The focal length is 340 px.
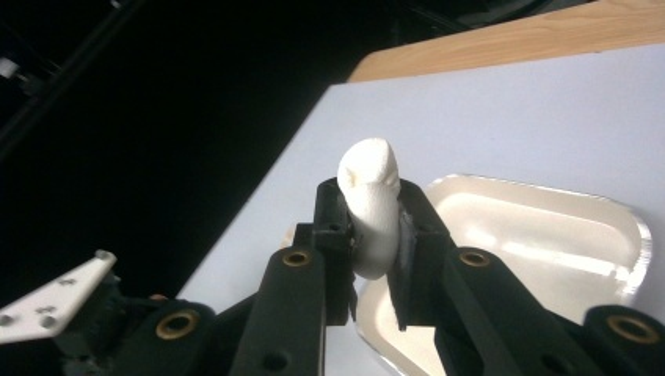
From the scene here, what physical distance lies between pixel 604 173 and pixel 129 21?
1024mm

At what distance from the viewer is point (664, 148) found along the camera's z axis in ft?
0.68

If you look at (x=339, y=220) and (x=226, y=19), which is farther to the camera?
(x=226, y=19)

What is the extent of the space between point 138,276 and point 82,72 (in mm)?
544

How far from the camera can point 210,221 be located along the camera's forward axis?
3.302ft

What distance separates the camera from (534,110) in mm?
288

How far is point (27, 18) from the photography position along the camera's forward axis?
32.72 inches

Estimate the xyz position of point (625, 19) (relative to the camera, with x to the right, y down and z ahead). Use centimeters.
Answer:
(26.0, -15.0, 30.1)

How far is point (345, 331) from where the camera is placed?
0.29m

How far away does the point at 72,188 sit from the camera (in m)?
0.84

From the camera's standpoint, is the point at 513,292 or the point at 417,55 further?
the point at 417,55

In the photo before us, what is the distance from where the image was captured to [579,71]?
0.28 m

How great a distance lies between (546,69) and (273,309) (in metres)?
0.34

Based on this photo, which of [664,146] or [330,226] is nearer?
[330,226]

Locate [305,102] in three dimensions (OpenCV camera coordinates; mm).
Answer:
(-87, -276, 1106)

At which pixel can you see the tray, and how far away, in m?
(549, 227), 0.223 m

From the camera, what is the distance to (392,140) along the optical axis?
1.295 feet

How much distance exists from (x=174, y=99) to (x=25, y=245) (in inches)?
19.57
